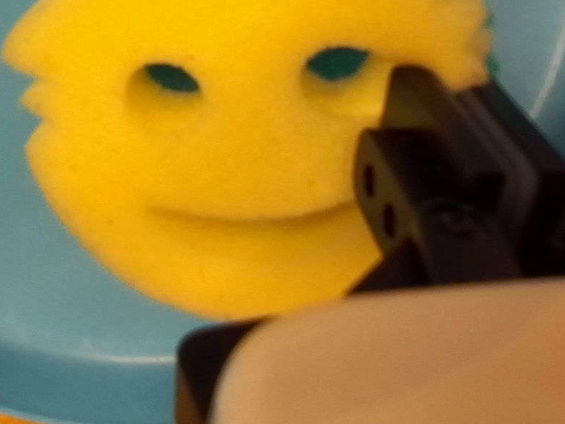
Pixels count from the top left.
Which is closest to the camera between point (95,398) and the yellow sponge at (219,170)? the yellow sponge at (219,170)
Which is closest to the camera between point (33,194) and point (306,392)? point (306,392)
Which is closest to the camera between point (538,116) and point (448,106)? point (448,106)
Which is closest to the camera between point (320,351) and point (388,44)? point (320,351)
